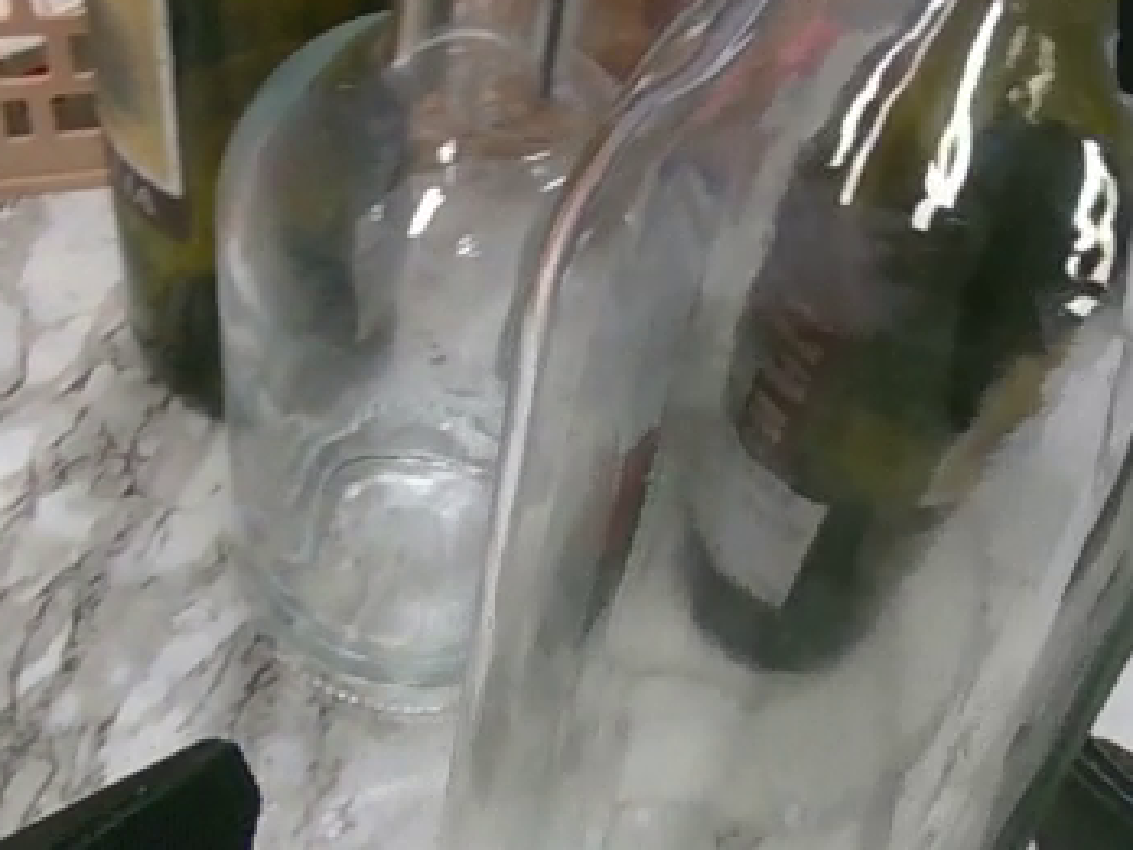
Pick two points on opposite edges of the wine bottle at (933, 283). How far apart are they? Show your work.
True size ≈ 2.2 cm
Endpoints: (787, 190), (1056, 362)
Size in the image = √((1056 - 787)² + (362 - 190)²) = 319 px
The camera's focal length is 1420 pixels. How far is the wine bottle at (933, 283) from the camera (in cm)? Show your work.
Depth = focal length × true size / size in the image = 1420 × 2.2 / 319 = 9.8 cm
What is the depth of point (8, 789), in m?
0.331
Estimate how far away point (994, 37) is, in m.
0.090
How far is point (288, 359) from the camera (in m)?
0.275
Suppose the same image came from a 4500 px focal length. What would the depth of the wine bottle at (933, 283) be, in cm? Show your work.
Depth = focal length × true size / size in the image = 4500 × 2.2 / 319 = 31.0 cm
